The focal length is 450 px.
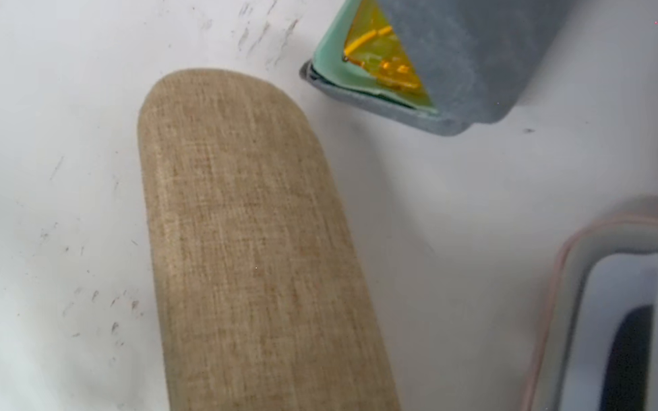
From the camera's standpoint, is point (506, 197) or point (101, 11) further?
point (101, 11)

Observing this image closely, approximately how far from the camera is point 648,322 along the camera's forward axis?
127 millimetres

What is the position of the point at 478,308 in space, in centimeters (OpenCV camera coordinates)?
(4.2, 2.9, 14.7)

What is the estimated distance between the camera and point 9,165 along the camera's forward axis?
25.5 centimetres

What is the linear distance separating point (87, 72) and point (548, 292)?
25.1cm

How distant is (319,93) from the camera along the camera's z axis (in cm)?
18.9

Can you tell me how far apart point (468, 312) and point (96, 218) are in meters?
0.174

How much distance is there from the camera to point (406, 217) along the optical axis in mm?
162

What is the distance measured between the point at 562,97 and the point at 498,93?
0.103ft

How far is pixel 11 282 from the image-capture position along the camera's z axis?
222 mm

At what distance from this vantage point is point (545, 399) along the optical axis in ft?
0.427

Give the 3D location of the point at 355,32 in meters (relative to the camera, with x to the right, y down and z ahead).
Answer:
(0.008, -0.058, 0.172)

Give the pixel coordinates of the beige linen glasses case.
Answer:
(255, 257)

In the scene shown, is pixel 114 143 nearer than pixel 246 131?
No

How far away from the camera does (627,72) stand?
156 mm

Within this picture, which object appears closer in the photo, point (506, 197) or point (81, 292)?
point (506, 197)

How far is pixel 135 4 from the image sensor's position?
0.832 feet

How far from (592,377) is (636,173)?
5.5 centimetres
